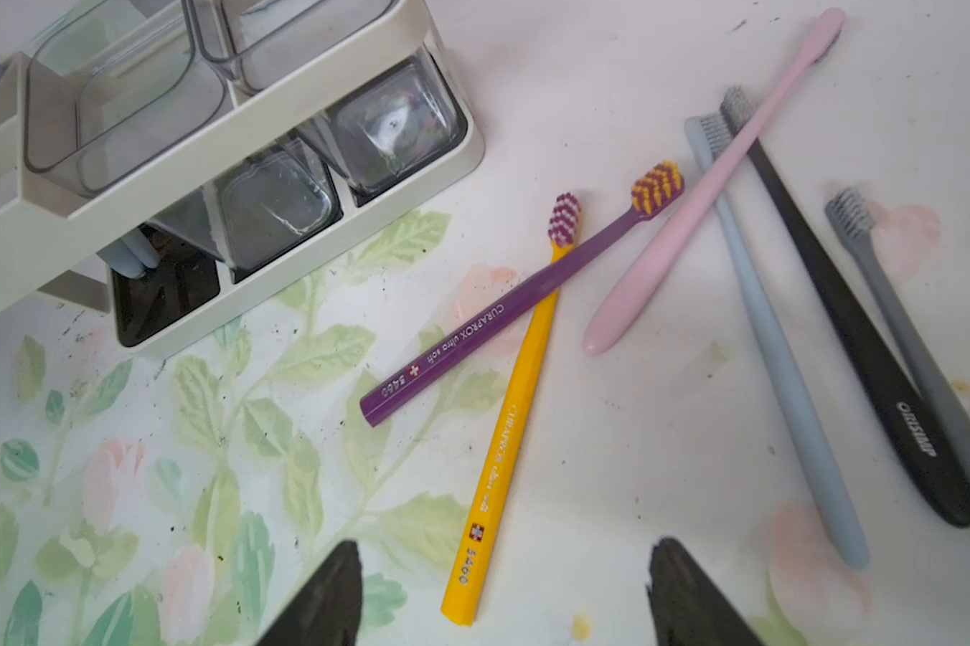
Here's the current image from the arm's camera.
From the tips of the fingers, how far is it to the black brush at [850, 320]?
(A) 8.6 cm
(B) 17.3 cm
B
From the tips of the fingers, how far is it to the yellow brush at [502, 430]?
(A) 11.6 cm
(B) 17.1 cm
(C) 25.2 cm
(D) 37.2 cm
A
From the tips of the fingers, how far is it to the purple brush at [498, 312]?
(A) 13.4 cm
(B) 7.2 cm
A
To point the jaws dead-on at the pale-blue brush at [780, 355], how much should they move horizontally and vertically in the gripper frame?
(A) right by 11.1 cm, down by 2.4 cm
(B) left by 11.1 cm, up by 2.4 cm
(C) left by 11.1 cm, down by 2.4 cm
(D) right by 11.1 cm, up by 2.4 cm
A
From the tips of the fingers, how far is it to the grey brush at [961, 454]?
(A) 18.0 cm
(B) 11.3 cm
A
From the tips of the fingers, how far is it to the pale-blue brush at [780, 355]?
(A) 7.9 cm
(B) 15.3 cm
B
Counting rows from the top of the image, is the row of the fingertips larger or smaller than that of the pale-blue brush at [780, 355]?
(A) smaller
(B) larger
B
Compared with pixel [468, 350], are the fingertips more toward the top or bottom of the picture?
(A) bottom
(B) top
A
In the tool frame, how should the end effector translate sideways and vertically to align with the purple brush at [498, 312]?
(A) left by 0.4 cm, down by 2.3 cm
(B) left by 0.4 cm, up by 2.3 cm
A
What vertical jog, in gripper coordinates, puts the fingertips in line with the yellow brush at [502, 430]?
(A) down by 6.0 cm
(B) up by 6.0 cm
A
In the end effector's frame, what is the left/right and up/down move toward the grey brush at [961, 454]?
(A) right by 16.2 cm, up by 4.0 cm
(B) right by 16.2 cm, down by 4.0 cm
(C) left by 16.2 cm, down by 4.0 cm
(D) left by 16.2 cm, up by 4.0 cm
B
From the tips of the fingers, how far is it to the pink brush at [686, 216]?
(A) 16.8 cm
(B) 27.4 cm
A
